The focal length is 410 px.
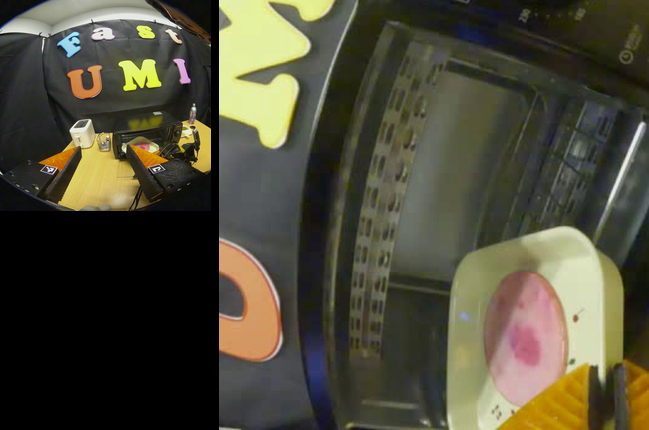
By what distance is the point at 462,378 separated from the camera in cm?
22.5

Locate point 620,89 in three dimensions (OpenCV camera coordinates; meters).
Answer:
(0.075, -0.062, 0.147)

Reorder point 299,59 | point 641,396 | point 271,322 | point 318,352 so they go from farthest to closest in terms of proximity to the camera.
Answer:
1. point 271,322
2. point 299,59
3. point 318,352
4. point 641,396

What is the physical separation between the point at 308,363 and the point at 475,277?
0.12 meters

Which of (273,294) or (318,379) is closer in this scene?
(318,379)

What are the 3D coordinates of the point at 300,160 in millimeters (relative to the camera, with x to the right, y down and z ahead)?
(-218, -92, 598)

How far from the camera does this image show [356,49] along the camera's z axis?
5.35 inches

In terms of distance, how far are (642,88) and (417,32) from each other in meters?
0.10

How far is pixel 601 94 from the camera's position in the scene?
0.15 meters

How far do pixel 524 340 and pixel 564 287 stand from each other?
0.136ft

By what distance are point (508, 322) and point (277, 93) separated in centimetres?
52.5

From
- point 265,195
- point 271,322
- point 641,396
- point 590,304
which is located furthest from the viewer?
point 271,322

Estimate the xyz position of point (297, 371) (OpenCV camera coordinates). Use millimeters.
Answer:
(-336, 366, 775)

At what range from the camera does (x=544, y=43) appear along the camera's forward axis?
0.437ft

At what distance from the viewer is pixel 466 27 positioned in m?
0.13

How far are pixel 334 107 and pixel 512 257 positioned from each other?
0.12 metres

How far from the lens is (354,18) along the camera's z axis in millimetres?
128

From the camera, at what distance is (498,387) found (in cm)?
20.4

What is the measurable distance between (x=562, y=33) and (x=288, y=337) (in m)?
0.79

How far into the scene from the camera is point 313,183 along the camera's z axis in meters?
0.16

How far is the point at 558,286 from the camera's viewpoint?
175 mm

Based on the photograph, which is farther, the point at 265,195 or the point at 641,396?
the point at 265,195

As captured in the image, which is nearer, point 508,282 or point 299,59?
point 508,282
